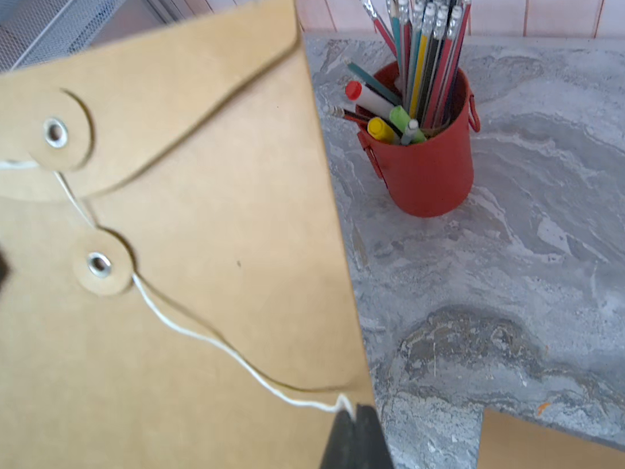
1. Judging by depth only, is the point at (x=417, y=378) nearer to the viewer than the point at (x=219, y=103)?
no
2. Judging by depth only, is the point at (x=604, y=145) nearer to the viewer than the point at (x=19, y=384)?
no
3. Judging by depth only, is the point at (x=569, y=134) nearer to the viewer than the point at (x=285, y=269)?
no
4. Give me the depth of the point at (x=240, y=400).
It's roughly 14.2 centimetres from the lens.
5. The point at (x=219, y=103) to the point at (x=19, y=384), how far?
roughly 13.4 centimetres
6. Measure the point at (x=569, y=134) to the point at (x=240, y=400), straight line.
Best guess: 38.9 centimetres.
